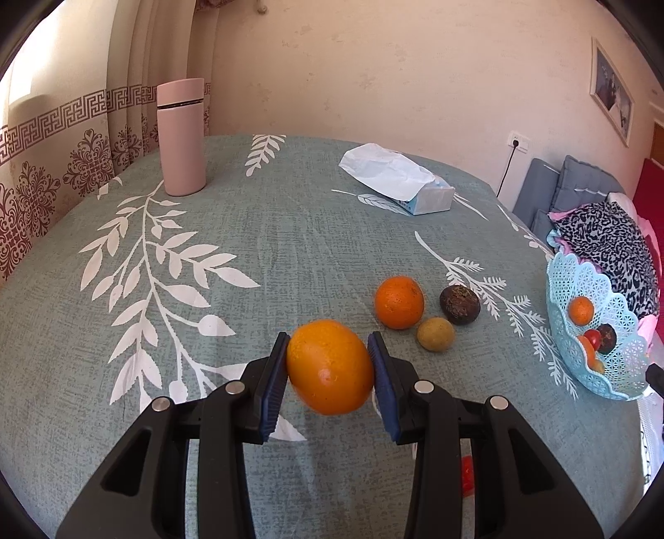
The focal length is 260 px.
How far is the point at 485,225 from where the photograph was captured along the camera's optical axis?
35.4cm

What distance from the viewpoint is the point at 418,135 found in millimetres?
972

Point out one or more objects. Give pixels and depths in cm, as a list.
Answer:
- big orange [330, 367]: 9.4 cm
- leaf-print tablecloth [257, 249]: 22.9 cm
- pink flask [181, 137]: 24.7 cm
- small tan fruit [436, 334]: 16.4 cm
- tissue pack [399, 178]: 30.7 cm
- dark wrinkled fruit [460, 305]: 19.0 cm

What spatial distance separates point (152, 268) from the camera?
18.9 centimetres

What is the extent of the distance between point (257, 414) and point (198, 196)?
0.993 feet

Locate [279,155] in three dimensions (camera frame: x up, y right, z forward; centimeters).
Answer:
(20.5, -8.5, 40.3)

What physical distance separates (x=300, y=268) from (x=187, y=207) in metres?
0.167

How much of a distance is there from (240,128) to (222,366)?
1.025 meters

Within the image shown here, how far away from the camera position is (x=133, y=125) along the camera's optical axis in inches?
14.03

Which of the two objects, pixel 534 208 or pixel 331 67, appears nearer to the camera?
pixel 331 67

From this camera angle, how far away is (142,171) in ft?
1.057

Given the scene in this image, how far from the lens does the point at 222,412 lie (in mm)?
63

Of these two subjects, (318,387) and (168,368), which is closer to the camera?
(318,387)

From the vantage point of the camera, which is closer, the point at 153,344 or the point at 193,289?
the point at 153,344

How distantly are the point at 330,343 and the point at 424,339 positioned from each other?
0.324 ft

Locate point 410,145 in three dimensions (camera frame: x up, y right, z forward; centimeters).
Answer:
(57.7, 36.3, 100.1)

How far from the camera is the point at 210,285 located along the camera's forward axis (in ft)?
0.622

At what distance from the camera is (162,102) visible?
205 mm
